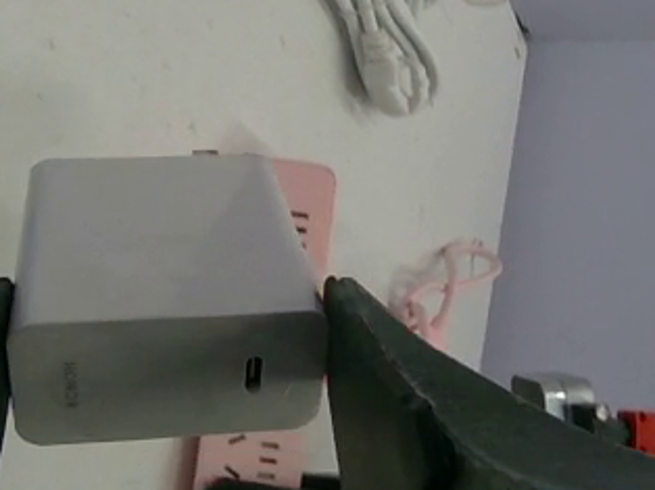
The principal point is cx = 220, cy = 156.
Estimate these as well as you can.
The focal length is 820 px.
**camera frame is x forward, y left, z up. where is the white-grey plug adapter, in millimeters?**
[131, 8, -24]

